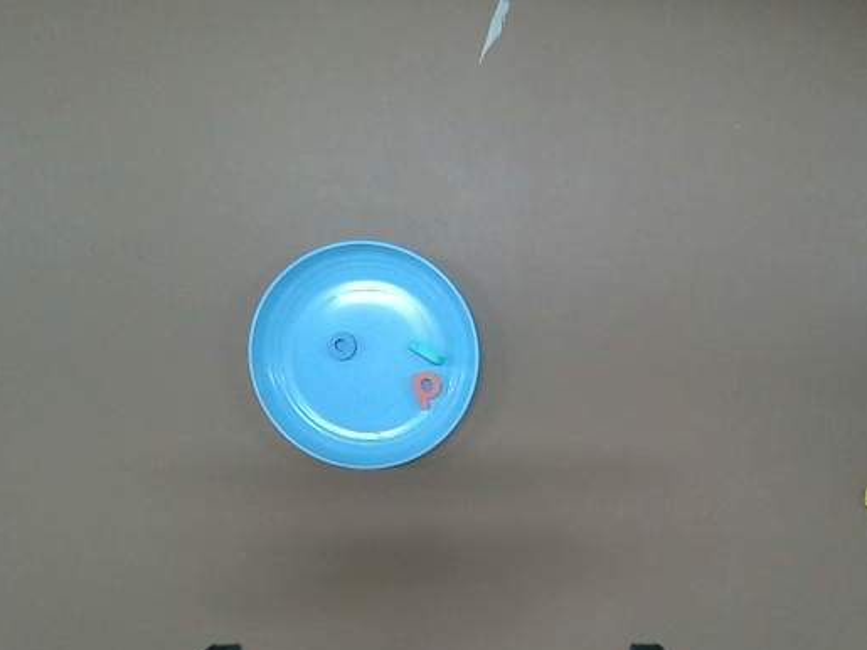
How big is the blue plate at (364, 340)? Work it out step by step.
Actual span ≈ 19.7 cm
Edge pixels: (249, 354), (478, 354)
Span in the image = 478 - 249 = 229 px
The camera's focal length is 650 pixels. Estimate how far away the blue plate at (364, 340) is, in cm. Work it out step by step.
Depth = focal length × actual span / span in the image = 650 × 19.7 / 229 = 55.9 cm
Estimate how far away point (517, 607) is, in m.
0.64
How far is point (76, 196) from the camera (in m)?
0.55
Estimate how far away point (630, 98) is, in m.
0.57
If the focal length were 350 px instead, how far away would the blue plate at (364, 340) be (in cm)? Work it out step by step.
Depth = focal length × actual span / span in the image = 350 × 19.7 / 229 = 30.1 cm
